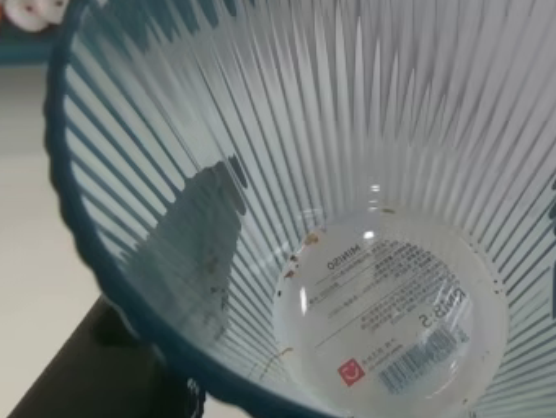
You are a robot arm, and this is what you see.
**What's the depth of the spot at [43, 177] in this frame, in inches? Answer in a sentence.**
The spot at [43, 177] has a depth from the camera of 9.4 in.

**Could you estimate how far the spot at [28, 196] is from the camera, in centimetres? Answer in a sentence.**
From the lens, the spot at [28, 196] is about 23.5 cm away.

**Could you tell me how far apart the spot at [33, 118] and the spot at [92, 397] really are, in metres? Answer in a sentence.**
The direct distance between the spot at [33, 118] and the spot at [92, 397] works out to 0.191 m.

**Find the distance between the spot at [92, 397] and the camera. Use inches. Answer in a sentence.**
The estimated depth of the spot at [92, 397] from the camera is 3.0 in.

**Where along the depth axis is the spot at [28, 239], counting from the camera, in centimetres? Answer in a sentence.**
The estimated depth of the spot at [28, 239] from the camera is 23.3 cm.

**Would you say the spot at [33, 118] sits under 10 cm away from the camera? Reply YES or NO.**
NO.

